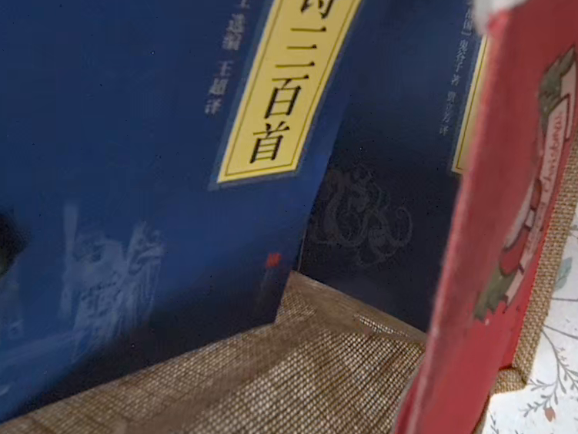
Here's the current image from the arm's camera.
For this image, determine the depth of the spot at pixel <65, 77>. I need it in mm. No need to be exact. Number only. Answer: 121
What is the direct line distance between the spot at pixel <78, 278> and the spot at pixel <41, 62>? I need it in mm. No need to be exact. Number only. Answer: 56
distance camera the spot at pixel <15, 314>
I need it in mm. No need to be exact. Number only. Answer: 146
